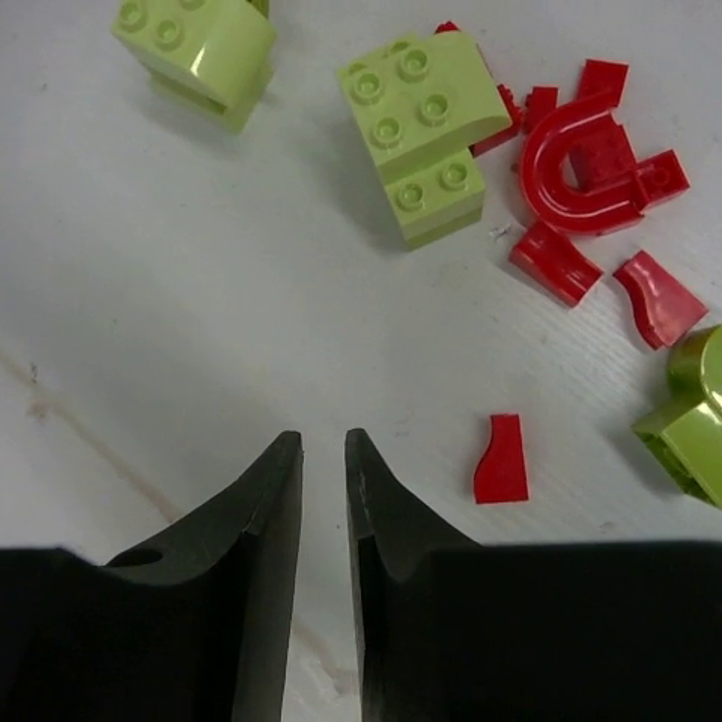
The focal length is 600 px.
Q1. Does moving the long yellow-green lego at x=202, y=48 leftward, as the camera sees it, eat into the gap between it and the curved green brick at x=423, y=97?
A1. no

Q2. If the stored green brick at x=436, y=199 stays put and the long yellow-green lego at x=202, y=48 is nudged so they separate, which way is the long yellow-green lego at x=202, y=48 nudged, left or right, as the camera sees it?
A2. left

